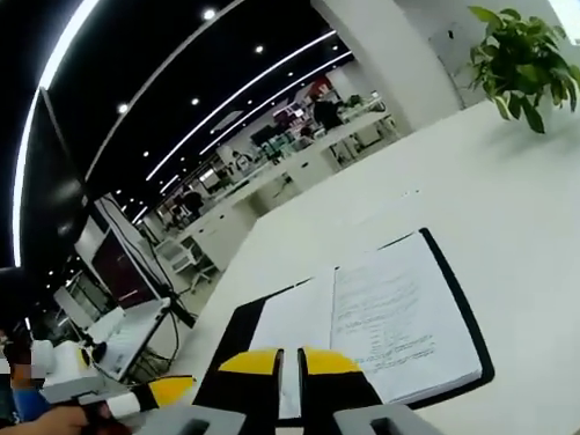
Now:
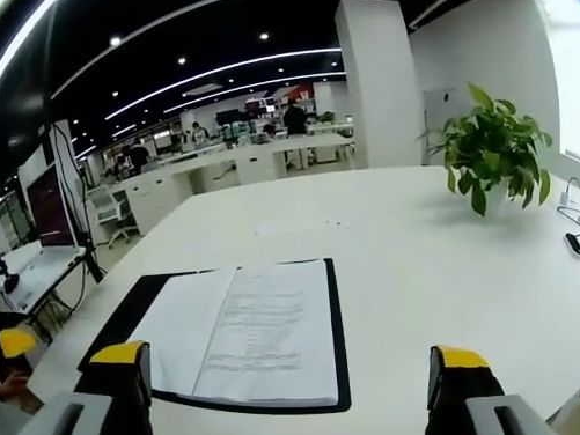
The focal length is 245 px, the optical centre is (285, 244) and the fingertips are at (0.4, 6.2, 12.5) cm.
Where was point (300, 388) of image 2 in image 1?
[442, 371]
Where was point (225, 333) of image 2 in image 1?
[344, 338]
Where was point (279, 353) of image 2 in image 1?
[409, 341]
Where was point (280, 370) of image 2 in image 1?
[415, 359]
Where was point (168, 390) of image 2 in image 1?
[292, 416]
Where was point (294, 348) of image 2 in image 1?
[423, 331]
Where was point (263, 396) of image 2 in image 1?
[405, 392]
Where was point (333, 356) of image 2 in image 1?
[465, 326]
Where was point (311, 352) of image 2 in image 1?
[442, 329]
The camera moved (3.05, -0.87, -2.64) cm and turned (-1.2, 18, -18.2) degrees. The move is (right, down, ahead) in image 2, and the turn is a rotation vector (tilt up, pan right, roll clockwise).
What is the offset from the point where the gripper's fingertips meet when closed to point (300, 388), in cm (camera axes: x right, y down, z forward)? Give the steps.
Match in image 1: (442, 371)
Lens distortion: too large to triangulate
Estimated depth ≈ 25.4 cm
Right of the camera ≈ 1.8 cm
Down from the camera ≈ 17.0 cm
Offset = (right, down, depth) − fingertips = (1.8, 17.0, 25.4) − (0.4, 6.2, 12.5) = (1.4, 10.8, 12.9) cm
Is that point where the fingertips would close? no
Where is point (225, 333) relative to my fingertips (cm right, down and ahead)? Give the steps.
Match in image 1: (344, 338)
Lens distortion: too large to triangulate
Estimated depth ≈ 35.4 cm
Right of the camera ≈ -9.3 cm
Down from the camera ≈ 13.9 cm
Offset = (right, down, depth) − fingertips = (-9.3, 13.9, 35.4) − (0.4, 6.2, 12.5) = (-9.7, 7.7, 22.9) cm
Is that point where the fingertips would close? no
